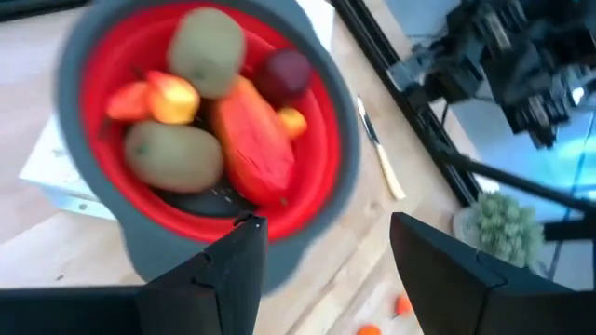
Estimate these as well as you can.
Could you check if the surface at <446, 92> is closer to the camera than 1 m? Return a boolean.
true
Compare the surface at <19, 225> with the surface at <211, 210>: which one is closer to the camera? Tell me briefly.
That's the surface at <211, 210>.
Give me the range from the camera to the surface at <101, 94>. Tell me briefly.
Somewhere near 0.178 m.
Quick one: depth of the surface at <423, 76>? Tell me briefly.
Looks like 0.659 m.
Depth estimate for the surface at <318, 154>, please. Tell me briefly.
0.262 m from the camera.
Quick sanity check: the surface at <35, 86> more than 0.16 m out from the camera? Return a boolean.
true
